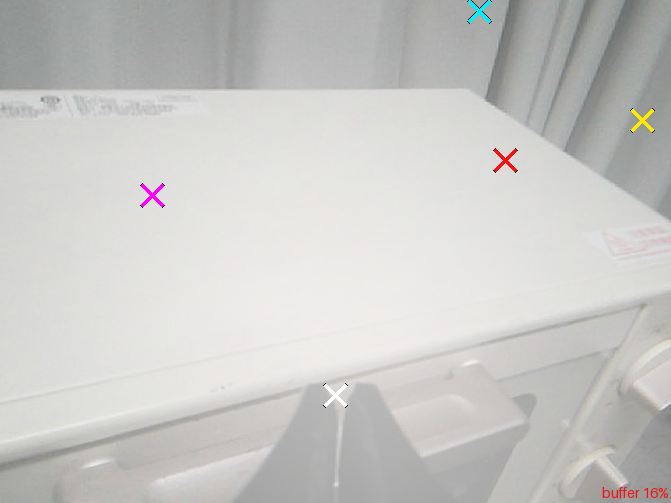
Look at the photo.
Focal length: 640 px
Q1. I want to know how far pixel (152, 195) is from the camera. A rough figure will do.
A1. 24 centimetres.

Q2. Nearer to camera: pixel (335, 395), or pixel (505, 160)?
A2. Pixel (335, 395).

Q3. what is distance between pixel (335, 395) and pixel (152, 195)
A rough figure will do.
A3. 16 centimetres.

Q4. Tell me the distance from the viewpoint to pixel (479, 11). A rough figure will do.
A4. 52 centimetres.

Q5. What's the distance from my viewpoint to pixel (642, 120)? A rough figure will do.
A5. 70 centimetres.

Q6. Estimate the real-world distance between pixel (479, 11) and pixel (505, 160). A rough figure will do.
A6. 25 centimetres.

